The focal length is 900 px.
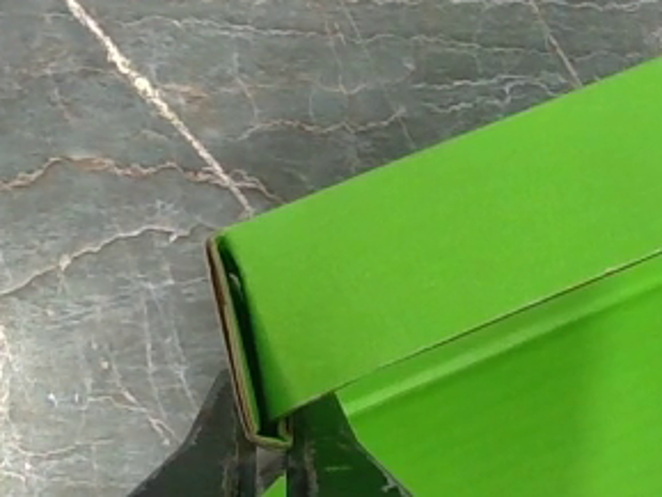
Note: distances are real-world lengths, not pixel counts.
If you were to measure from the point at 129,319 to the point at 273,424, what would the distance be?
2.90 inches

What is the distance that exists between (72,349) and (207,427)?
0.068 metres

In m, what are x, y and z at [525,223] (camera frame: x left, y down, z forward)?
(-0.023, -0.003, 0.110)

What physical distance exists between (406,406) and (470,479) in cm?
2.0

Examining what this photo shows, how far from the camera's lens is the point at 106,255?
0.180 m

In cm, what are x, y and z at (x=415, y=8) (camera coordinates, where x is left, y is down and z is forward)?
(-1.8, -5.2, 19.6)

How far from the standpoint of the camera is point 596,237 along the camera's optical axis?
109 mm

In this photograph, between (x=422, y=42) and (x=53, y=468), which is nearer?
(x=53, y=468)

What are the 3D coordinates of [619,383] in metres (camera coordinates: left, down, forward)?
(-0.060, 0.028, 0.188)

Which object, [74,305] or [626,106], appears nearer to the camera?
[626,106]

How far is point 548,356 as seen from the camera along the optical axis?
0.187 metres

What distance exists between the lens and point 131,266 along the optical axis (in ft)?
0.592

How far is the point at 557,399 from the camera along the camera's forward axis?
0.609ft

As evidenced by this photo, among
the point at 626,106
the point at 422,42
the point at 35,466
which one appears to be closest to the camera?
the point at 626,106

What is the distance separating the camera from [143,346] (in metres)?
0.179

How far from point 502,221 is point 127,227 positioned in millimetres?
94

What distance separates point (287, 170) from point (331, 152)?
0.010 meters

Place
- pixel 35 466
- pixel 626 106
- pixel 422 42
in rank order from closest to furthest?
pixel 626 106 → pixel 35 466 → pixel 422 42

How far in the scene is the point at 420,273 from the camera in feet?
0.356

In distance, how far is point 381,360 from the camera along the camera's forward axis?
106 millimetres

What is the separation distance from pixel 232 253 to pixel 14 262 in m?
0.083

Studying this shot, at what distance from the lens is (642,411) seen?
0.187m
